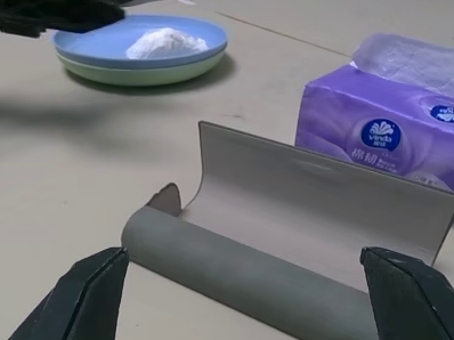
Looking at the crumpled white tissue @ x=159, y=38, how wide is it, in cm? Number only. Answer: 3.0
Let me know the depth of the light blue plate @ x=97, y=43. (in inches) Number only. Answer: 21.3
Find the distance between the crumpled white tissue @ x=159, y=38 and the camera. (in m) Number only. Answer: 0.443
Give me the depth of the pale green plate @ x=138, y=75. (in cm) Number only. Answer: 43.6
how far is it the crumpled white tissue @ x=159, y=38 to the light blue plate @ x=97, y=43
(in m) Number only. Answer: 0.133
